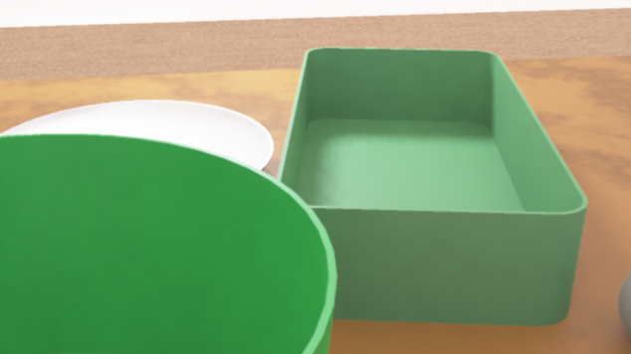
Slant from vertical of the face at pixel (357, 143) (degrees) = 90
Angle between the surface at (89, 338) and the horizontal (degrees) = 74
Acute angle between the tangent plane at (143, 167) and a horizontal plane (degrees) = 86
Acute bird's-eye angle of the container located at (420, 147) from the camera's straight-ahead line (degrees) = 3
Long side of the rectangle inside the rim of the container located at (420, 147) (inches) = 10.6
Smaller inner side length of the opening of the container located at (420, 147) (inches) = 5.6
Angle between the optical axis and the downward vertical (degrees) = 65
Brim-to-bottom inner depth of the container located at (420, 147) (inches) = 2.3
